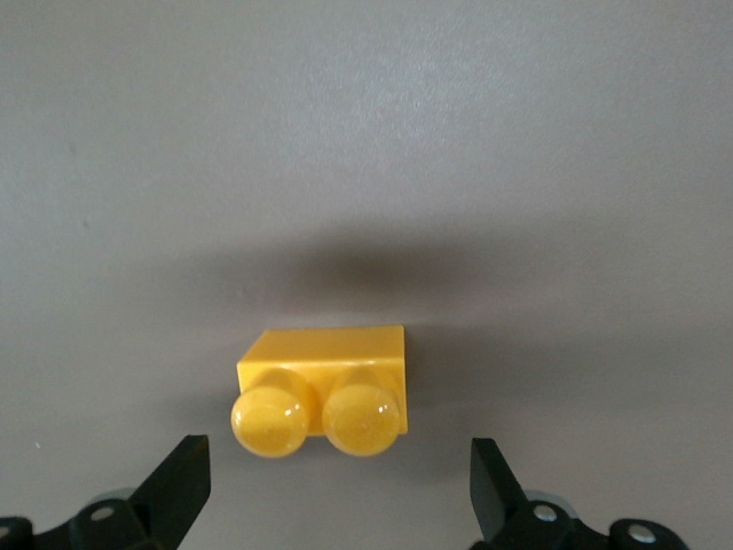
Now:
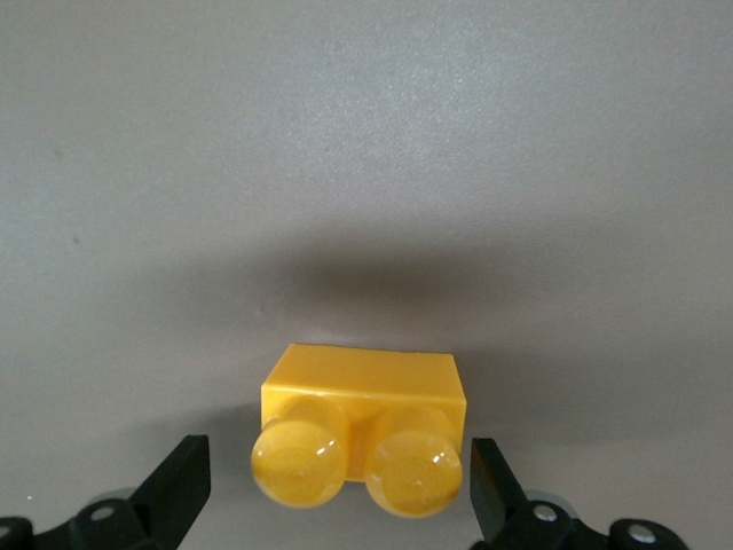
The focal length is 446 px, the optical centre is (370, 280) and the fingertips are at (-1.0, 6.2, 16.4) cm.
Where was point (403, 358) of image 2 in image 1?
[360, 332]
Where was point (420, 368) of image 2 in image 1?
[374, 340]
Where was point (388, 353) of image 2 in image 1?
[348, 329]
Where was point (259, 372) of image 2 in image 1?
[239, 352]
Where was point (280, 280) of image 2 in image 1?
[260, 266]
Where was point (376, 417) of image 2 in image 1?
[333, 381]
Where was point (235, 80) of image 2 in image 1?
[229, 92]
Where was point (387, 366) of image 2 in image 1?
[346, 341]
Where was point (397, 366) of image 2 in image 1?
[355, 340]
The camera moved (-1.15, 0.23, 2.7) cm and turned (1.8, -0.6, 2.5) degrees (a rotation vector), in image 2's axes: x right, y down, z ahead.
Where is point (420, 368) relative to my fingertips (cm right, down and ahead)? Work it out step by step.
Match in image 1: (374, 340)
Lens distortion: small
Corrected for the turn = (374, 340) rotated by (-1.8, 0.6, -2.5) degrees = (382, 354)
Shift in x = 382 - 420 = -38 px
Pixels from centre = 382 - 370 = 12 px
Depth = (focal length * move right - pixels from centre * move ahead) / shift = (446 * (-1.15) - 12 * 2.7) / (-38) = (-512.9 - 32.4) / (-38) = -545.3 / (-38) = 14.3 cm
Right of the camera = (x - centre x) * depth / focal length = (420 - 370) * 14.3 / 446 = 1.6 cm
Down from the camera = (y - centre y) * depth / focal length = (368 - 280) * 14.3 / 446 = 2.8 cm
From the fingertips = (right, down, depth) - fingertips = (1.6, 2.8, 14.3) - (-1.0, 6.2, 16.4) = (2.6, -3.4, -2.1) cm
Would the fingertips close on that exact spot? no
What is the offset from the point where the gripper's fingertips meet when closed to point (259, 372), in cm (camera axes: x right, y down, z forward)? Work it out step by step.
Match in image 1: (239, 352)
Lens distortion: small, but the parallax is too slight for a reliable depth
Depth by eye ≈ 17.0 cm
Right of the camera = (x - centre x) * depth / focal length = (259 - 370) * 17.0 / 446 = -4.2 cm
Down from the camera = (y - centre y) * depth / focal length = (372 - 280) * 17.0 / 446 = 3.5 cm
From the fingertips = (right, down, depth) - fingertips = (-4.2, 3.5, 17.0) - (-1.0, 6.2, 16.4) = (-3.2, -2.7, 0.6) cm
Would the fingertips close on that exact spot? no
